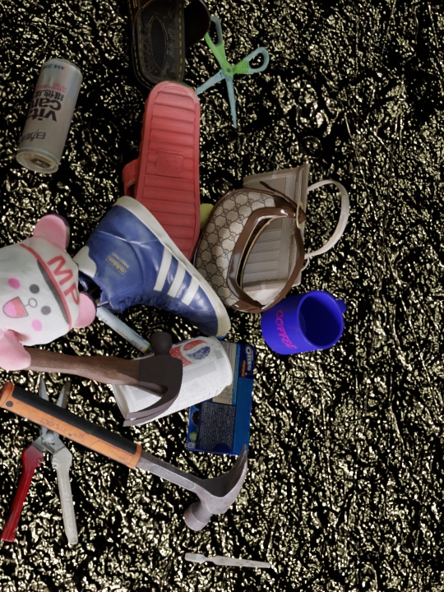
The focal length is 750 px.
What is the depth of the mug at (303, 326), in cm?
105.2
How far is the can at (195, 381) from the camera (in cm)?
93.2
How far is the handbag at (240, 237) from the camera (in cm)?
97.3
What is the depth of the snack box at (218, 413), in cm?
100.4
